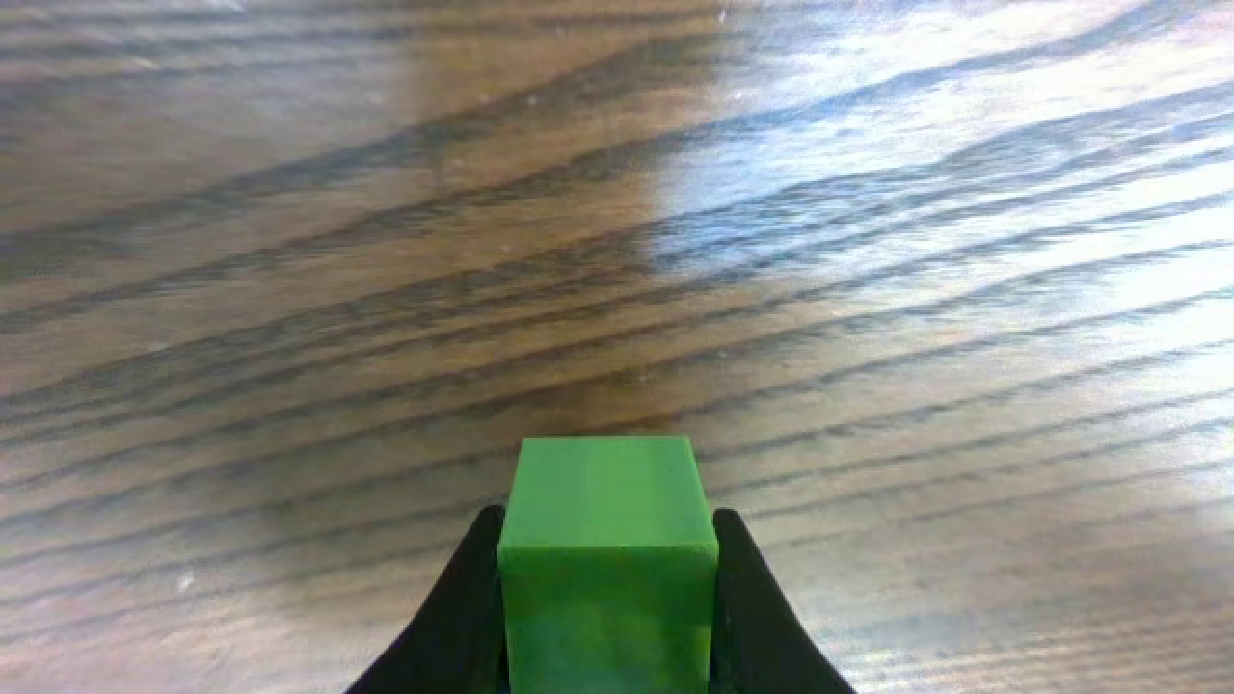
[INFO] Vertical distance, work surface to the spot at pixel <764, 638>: 49mm
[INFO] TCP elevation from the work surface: 16mm
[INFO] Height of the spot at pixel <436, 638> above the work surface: 48mm
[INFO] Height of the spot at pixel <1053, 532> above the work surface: 0mm
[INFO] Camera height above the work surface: 99mm
